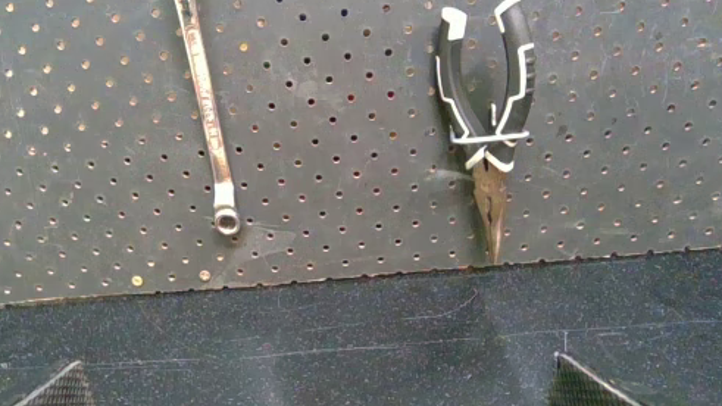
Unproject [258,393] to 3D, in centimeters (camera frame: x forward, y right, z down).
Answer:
(26.9, -6.0, 11.1)

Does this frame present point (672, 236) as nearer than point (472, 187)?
No

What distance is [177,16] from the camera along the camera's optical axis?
0.287m

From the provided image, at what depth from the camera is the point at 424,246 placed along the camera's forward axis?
0.353m

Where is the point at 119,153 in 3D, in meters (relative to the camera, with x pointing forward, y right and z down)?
(0.311, -0.165, -0.034)

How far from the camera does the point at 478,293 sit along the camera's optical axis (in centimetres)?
33.8

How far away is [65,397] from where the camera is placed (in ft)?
0.280

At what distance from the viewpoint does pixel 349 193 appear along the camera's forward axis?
0.335 meters

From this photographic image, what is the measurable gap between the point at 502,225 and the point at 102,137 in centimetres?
27.9

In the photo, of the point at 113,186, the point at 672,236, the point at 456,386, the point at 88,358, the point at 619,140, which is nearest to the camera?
the point at 456,386

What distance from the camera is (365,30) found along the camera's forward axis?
11.86 inches

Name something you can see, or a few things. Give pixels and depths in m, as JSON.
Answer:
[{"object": "wrench", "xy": [203, 91], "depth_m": 0.290}]

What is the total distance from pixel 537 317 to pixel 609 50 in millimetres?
175

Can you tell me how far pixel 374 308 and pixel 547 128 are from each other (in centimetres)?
16.7

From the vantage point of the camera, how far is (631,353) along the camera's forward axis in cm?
29.0

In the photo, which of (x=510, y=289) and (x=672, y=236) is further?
(x=672, y=236)

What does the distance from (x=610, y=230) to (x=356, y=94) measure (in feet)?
0.681

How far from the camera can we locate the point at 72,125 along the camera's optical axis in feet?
0.989
